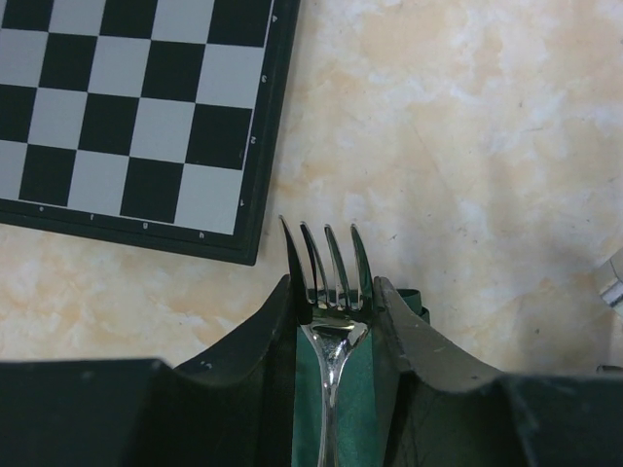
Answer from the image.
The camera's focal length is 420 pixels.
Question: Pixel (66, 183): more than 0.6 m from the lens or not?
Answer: No

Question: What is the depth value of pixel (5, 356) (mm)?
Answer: Approximately 284 mm

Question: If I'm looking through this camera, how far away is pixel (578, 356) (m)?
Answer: Approximately 0.210 m

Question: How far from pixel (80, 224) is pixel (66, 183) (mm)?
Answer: Approximately 27 mm

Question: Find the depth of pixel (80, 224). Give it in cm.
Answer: Approximately 25.7 cm

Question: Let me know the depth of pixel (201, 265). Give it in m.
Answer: Approximately 0.259 m

